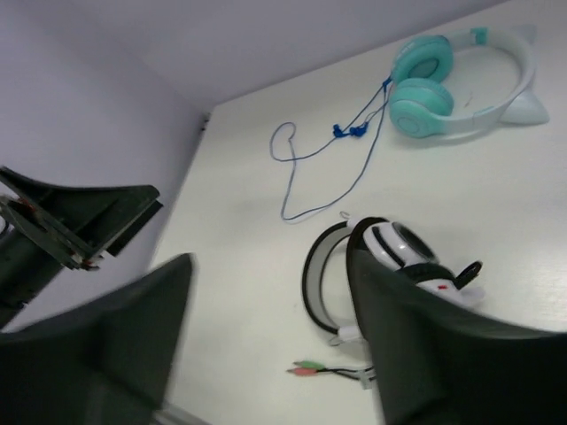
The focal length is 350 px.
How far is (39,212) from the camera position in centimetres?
27.6

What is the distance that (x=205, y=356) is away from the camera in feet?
1.876

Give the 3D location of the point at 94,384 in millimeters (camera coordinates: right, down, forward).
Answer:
(-41, 37, 75)

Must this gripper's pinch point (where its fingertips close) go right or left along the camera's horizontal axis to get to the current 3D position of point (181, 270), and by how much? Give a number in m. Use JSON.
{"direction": "left", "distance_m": 0.035}

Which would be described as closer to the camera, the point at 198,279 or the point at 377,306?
the point at 377,306

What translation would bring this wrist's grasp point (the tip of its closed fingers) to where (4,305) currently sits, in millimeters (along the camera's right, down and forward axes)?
(-228, 56, 139)

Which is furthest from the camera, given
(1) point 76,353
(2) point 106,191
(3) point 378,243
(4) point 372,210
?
(4) point 372,210

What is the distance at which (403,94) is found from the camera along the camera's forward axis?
0.474 metres

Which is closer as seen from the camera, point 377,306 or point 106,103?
point 377,306

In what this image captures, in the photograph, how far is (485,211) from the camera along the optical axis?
1.350 feet

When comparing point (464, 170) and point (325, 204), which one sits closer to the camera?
point (464, 170)

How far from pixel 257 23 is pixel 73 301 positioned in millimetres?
683

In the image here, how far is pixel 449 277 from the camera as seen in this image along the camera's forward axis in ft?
1.072

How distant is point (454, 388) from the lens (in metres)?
0.064

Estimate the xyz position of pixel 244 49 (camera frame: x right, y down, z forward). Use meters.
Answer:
(-0.087, -0.360, 0.755)

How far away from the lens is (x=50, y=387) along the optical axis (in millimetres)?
61

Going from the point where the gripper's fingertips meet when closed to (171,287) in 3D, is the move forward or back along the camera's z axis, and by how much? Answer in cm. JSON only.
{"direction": "back", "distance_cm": 2.5}

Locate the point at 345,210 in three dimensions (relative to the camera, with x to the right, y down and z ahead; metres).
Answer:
(0.093, -0.007, 0.536)

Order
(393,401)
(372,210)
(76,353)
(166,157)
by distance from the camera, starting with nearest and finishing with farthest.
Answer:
(76,353) < (393,401) < (372,210) < (166,157)

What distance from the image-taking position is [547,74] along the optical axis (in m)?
0.441

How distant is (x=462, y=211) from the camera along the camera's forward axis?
42.8cm

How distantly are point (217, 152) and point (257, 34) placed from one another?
0.276m

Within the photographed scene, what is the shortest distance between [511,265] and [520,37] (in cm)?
31.5

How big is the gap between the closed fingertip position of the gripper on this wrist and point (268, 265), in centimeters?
43.4

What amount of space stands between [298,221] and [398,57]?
293 mm

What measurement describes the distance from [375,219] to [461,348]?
0.362 metres

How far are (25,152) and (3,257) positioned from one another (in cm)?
50.2
